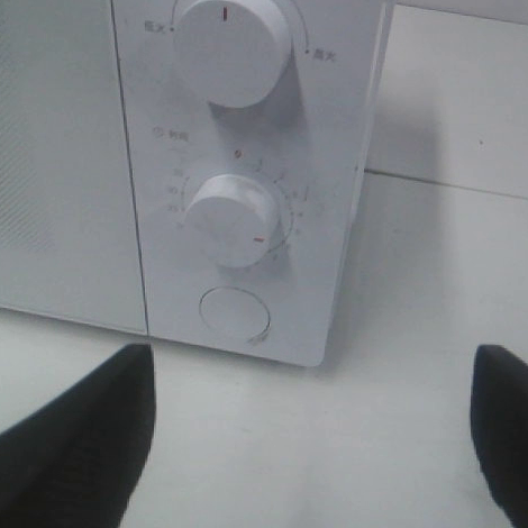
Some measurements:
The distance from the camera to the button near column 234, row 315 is 27 cm.
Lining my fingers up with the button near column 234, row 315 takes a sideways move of 4 cm left.
